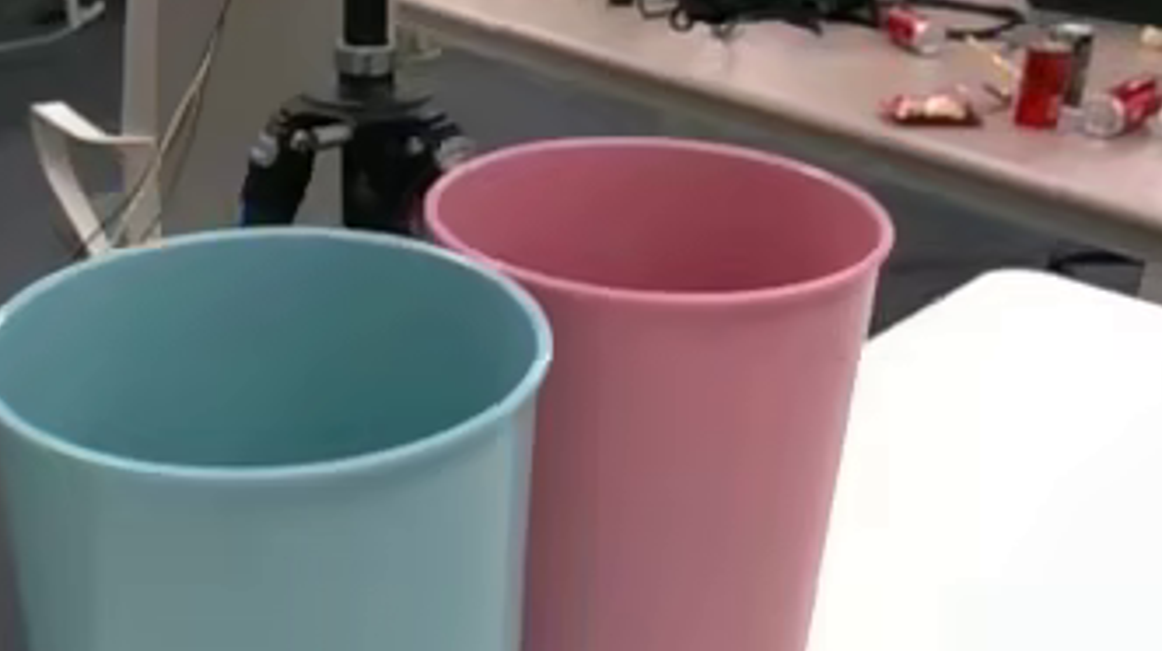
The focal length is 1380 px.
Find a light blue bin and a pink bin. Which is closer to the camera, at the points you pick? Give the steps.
Light blue bin: pixel (267, 565), depth ≈ 33.6 cm
Pink bin: pixel (687, 442), depth ≈ 44.4 cm
Depths: 33.6 < 44.4
Answer: light blue bin
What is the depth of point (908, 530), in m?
0.71
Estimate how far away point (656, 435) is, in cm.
44.3
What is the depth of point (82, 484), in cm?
33.4
